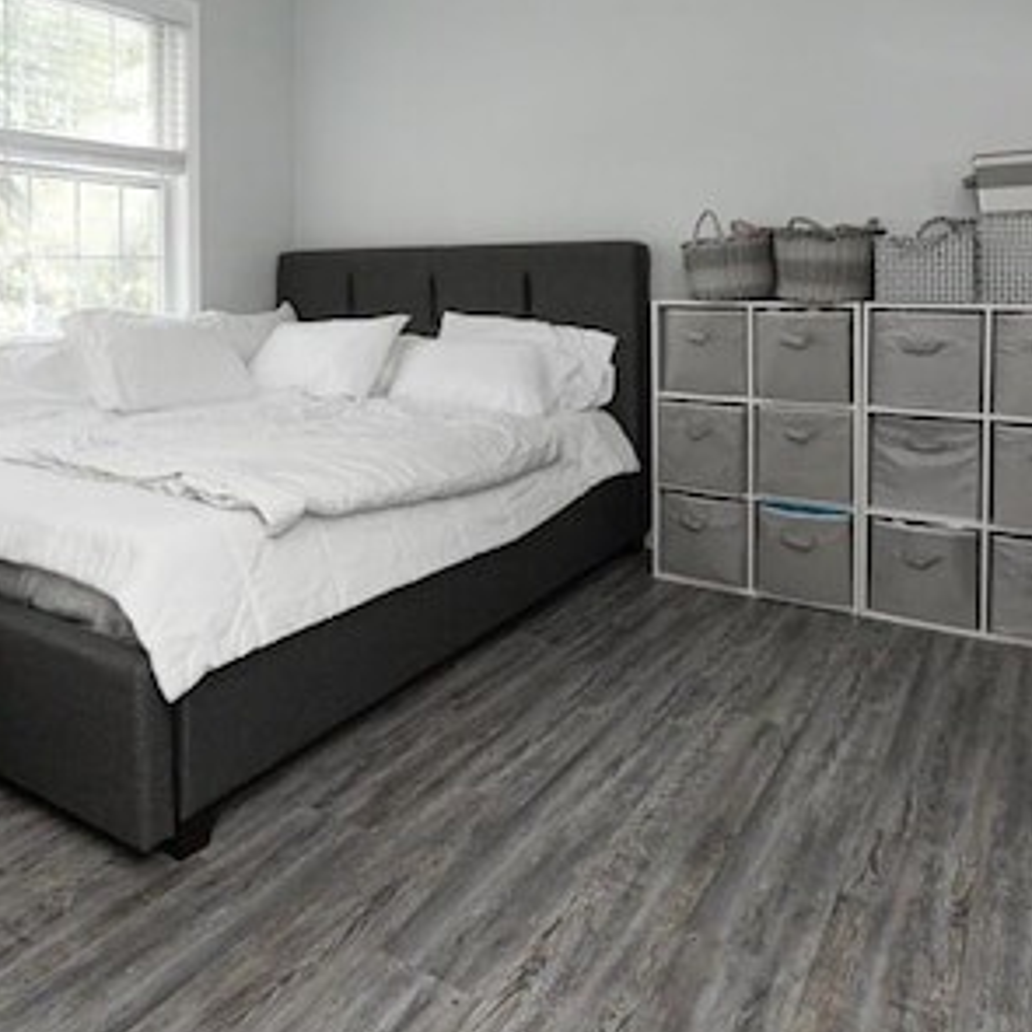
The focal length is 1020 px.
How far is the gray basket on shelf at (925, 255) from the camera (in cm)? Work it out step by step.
Edge pixels: (874, 260), (977, 260)
Real span ≈ 31.1 cm
Apparent span = 977 - 874 = 103 px
Distance = focal length · real span / apparent span = 1020 · 31.1 / 103 = 308.0 cm
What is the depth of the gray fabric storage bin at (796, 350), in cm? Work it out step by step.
Edge pixels: (752, 355), (852, 355)
Real span ≈ 32.0 cm
Apparent span = 852 - 752 = 100 px
Distance = focal length · real span / apparent span = 1020 · 32.0 / 100 = 326.4 cm
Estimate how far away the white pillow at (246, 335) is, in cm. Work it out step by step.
Edge pixels: (199, 319), (295, 310)
Real span ≈ 39.2 cm
Apparent span = √((295 - 199)² + (319 - 310)²) = 96 px
Distance = focal length · real span / apparent span = 1020 · 39.2 / 96 = 416.5 cm
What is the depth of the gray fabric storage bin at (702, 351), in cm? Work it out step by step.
Edge pixels: (703, 304), (703, 397)
Real span ≈ 31.4 cm
Apparent span = 397 - 304 = 93 px
Distance = focal length · real span / apparent span = 1020 · 31.4 / 93 = 344.4 cm
